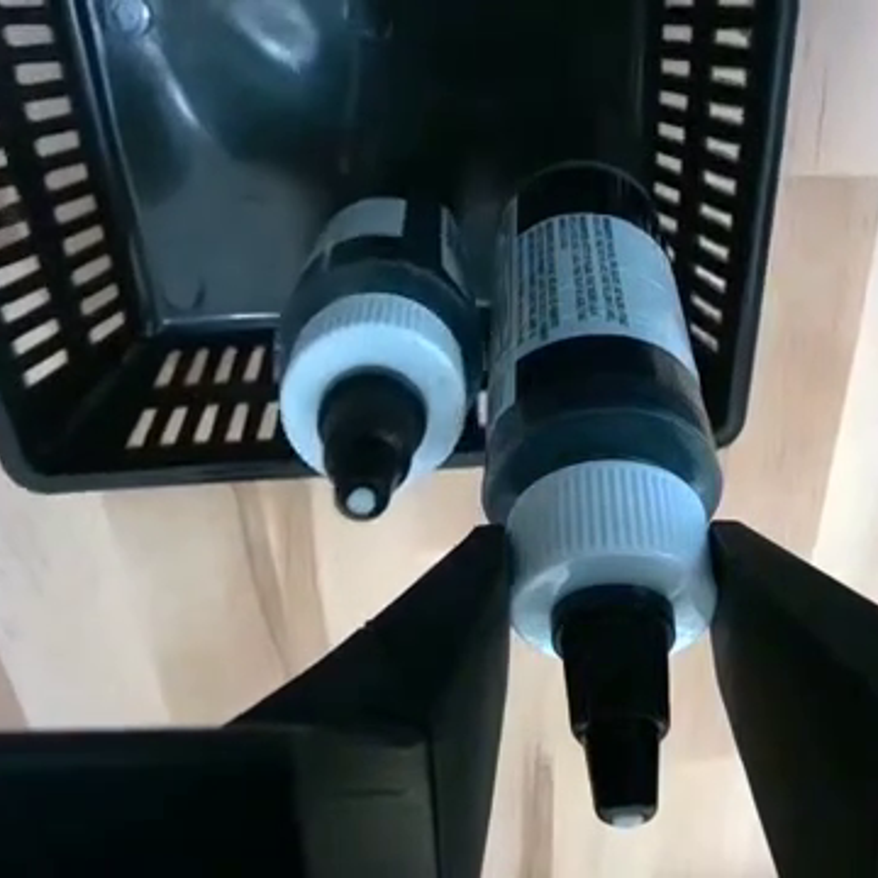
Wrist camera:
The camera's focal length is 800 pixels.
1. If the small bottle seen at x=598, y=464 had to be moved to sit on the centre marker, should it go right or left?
Left
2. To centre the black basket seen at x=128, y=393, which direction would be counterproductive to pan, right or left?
Right
